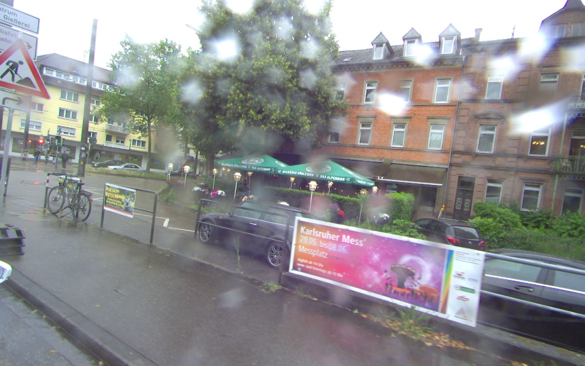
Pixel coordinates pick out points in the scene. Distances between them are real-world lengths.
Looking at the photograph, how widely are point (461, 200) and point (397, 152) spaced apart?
19.0 ft

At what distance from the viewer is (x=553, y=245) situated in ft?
52.5

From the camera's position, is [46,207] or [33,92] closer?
[33,92]

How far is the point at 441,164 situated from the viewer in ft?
74.6

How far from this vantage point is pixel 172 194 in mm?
18447

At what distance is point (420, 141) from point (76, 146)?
52.5 metres

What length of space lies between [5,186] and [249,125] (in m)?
13.8

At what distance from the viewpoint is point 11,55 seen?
4.16m

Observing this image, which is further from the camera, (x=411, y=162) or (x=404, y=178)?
(x=411, y=162)

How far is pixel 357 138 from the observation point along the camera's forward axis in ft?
85.2

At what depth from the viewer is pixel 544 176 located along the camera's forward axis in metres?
19.8

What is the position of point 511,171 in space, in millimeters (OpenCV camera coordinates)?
(14883, -1284, 20534)

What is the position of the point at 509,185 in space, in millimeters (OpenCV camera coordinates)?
(14799, -358, 20581)

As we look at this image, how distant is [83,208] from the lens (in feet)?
24.6

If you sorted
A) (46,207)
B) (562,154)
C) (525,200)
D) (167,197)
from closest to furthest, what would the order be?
(46,207) < (167,197) < (562,154) < (525,200)

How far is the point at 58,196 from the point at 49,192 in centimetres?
33

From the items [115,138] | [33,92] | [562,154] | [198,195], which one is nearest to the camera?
[33,92]

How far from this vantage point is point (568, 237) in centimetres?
1689

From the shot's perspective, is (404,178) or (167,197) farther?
(404,178)

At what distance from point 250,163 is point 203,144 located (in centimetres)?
655

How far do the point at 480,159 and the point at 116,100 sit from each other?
35.2 metres

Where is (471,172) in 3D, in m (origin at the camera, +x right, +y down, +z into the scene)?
(12.82, -1.30, 21.67)

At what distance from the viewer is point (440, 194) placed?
22.7 m
